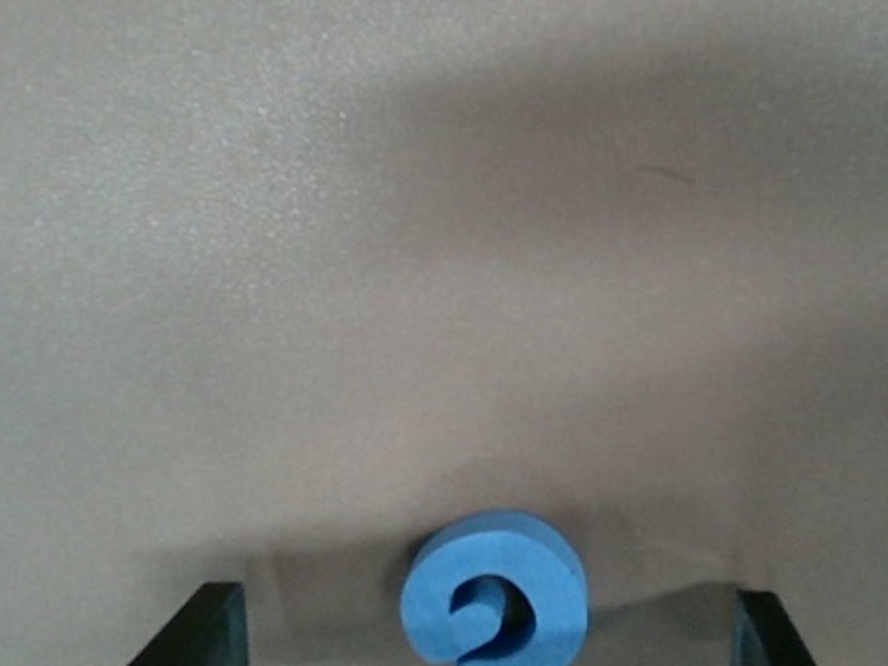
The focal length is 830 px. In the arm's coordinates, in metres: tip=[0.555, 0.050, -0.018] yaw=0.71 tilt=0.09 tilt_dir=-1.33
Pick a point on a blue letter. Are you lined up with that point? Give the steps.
Blue letter: at (489, 603)
Where the gripper would land: (490, 629)
Error right in the picture ≈ 0.002 m
Error up in the picture ≈ 0.015 m
Picture right, in the arm's axes = (cos(yaw), sin(yaw)) = (cos(0.71), sin(0.71)) = (0.758, 0.652)
Picture up, in the arm's axes = (-sin(yaw), cos(yaw)) = (-0.652, 0.758)
Move = error right × picture right + error up × picture up = 0.002 × (0.758, 0.652) + 0.015 × (-0.652, 0.758) = (-0.008, 0.013) m
New position = tip + move = (0.555, 0.050) + (-0.008, 0.013) = (0.547, 0.063) m
Length of the move = √((-0.008)² + 0.013²) = 0.015 m
Lined up (within 0.02 m)? 0.015 < 0.02, so yes
